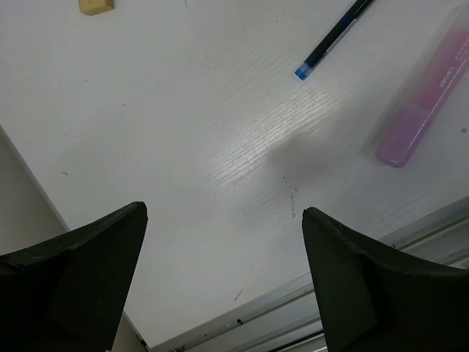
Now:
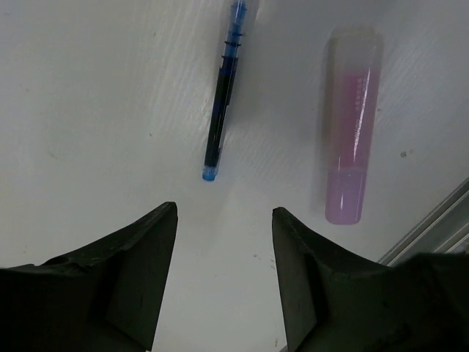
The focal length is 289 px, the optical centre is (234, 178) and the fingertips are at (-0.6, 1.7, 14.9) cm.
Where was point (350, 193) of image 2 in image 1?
[407, 135]
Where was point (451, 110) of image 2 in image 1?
out of view
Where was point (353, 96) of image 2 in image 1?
[457, 47]
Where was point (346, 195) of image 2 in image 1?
[403, 135]
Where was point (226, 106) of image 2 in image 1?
[353, 18]
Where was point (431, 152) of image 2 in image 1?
out of view
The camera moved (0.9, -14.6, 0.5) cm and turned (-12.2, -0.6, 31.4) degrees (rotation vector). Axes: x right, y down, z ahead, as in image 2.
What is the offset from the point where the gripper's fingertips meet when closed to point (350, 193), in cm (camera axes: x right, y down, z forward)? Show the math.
In image 1: (407, 135)
Lens distortion: small
Without the rotation = (407, 135) rotated by (12.2, 0.6, -31.4) degrees = (357, -24)
Parallax in y = -24 − 193 = -217 px
Pixels from centre = -24 − 178 = -202 px
Depth = (focal length × move down − pixels from centre × move ahead) ÷ parallax = (289 × (-14.6) − (-202) × 0.5) ÷ (-217) = (-4219.4 − (-101)) ÷ (-217) = -4118.4 ÷ (-217) = 19.0 cm
Right of the camera = (x − centre x) × depth ÷ focal length = (350 − 234) × 19.0 ÷ 289 = 7.6 cm
Down from the camera = (y − centre y) × depth ÷ focal length = (193 − 178) × 19.0 ÷ 289 = 1.0 cm
Offset = (right, down, depth) − fingertips = (7.6, 1.0, 19.0) − (-0.6, 1.7, 14.9) = (8.2, -0.7, 4.1) cm
Between the fingers? no
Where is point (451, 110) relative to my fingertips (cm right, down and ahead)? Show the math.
In image 1: out of view, so can't triangulate
Estimated depth ≈ 16.4 cm
Right of the camera ≈ 12.5 cm
Down from the camera ≈ -3.9 cm
Offset = (right, down, depth) − fingertips = (12.5, -3.9, 16.4) − (-0.6, 1.7, 14.9) = (13.1, -5.6, 1.5) cm
Between the fingers? no
